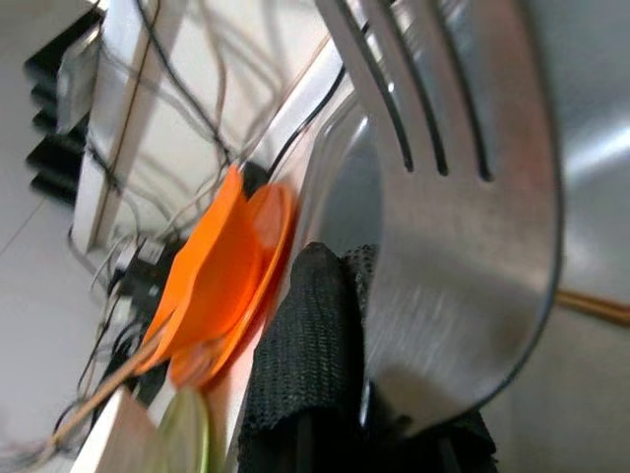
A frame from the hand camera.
Of the spot at pixel x=552, y=181 and the spot at pixel x=105, y=38, which sits deeper in the scene? the spot at pixel x=105, y=38
Of the spot at pixel x=198, y=74 and the spot at pixel x=71, y=242, which sits deeper in the scene? the spot at pixel x=71, y=242
Of the spot at pixel x=402, y=99 and the spot at pixel x=130, y=290, which sits deeper in the scene? the spot at pixel x=130, y=290
Estimate the distance that separates the spot at pixel x=167, y=418 and the spot at pixel x=130, y=290. 16.1 inches
Measure the spot at pixel x=402, y=99 to the spot at pixel x=105, y=38, straight line. 17.7 inches
how far away is the spot at pixel x=167, y=418 from the camera in this shot 12.6 inches
What is the distance between the spot at pixel x=552, y=181 and the spot at pixel x=198, y=74, measured point to point? 17.7 inches
